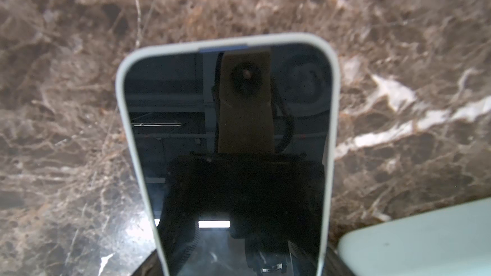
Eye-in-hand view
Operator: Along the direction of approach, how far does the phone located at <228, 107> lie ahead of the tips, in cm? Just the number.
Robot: 1.1
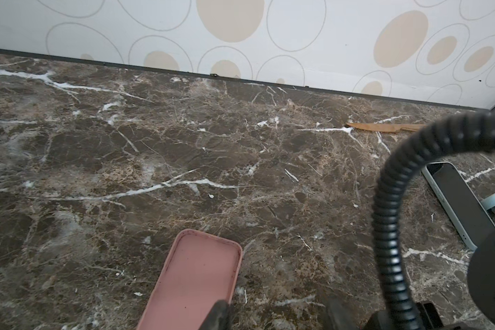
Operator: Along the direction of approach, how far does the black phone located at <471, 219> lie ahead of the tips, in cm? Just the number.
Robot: 24.6
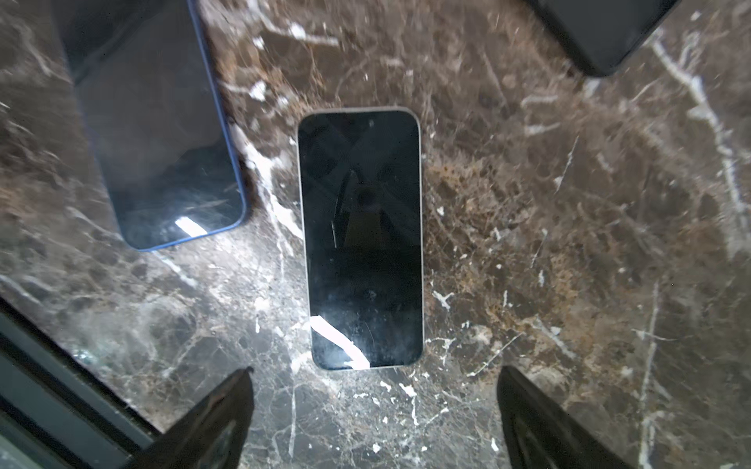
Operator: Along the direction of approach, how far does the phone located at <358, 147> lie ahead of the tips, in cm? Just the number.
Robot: 9.7
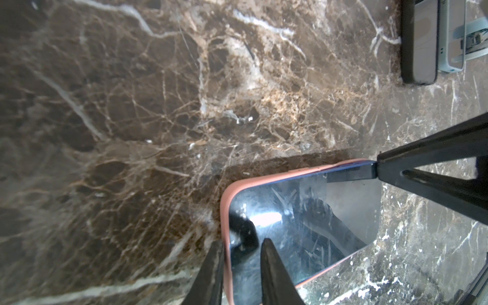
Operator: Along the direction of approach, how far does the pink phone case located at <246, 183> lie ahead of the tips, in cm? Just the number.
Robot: 1.6
